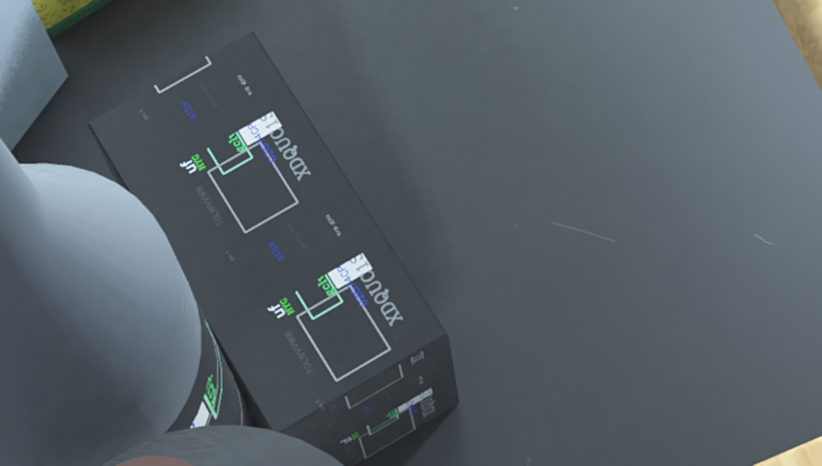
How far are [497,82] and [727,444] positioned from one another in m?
0.152

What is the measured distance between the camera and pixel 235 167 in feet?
2.261

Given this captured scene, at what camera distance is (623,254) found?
2.445 ft

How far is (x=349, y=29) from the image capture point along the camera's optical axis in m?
0.784

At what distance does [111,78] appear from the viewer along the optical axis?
30.83 inches

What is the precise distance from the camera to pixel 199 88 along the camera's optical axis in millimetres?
700

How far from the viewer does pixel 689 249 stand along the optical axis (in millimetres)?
744

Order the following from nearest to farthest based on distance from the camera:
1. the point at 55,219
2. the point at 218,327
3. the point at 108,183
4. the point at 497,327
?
the point at 55,219, the point at 108,183, the point at 218,327, the point at 497,327

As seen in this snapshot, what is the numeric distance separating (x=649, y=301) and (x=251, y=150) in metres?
0.147

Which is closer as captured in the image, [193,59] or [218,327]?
[218,327]

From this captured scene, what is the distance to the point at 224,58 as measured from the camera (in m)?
0.703

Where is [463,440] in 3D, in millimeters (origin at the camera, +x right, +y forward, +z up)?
(17, 725, -68)

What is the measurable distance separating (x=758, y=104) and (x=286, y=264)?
7.44 inches

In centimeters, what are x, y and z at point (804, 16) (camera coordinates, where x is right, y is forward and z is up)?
(10.3, 57.3, 5.7)

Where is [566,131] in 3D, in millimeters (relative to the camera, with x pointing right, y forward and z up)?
(54, 763, 35)

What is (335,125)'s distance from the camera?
770 mm

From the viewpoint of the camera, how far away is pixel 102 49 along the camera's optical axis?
78.7 cm

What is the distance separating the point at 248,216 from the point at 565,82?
0.475 feet

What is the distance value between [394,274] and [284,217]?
3.9 centimetres

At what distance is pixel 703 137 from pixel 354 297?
6.18 inches

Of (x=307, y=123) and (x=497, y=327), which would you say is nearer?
(x=307, y=123)

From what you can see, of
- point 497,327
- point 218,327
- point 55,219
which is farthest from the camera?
point 497,327

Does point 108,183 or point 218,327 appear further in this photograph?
point 218,327
